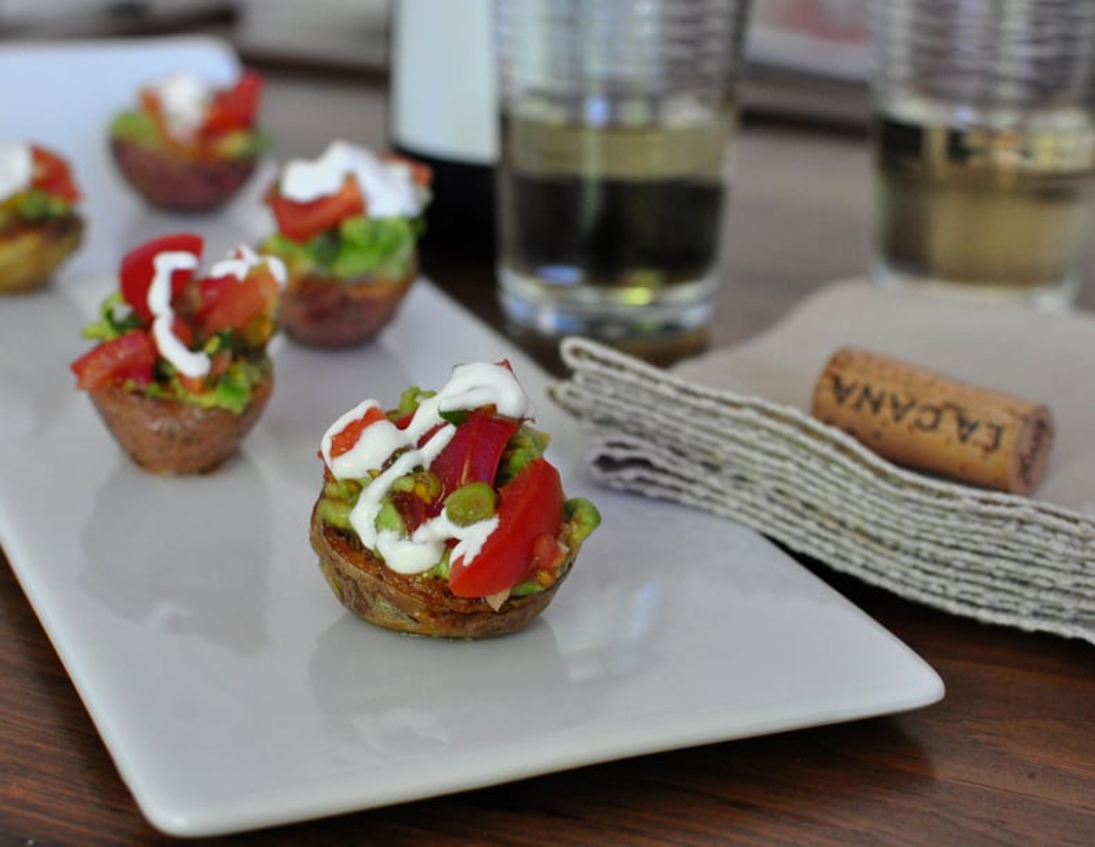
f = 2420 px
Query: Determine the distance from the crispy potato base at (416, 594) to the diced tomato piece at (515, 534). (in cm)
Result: Around 1.9 cm, point to point.
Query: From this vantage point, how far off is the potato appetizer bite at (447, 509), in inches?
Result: I'd estimate 15.3 in.
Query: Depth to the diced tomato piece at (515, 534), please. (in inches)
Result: 15.3 in or so.
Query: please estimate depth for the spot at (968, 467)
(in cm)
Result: Looks like 43.4 cm.
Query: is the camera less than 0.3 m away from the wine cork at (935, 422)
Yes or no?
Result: no
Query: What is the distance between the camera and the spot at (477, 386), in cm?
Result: Roughly 39.5 cm from the viewpoint.
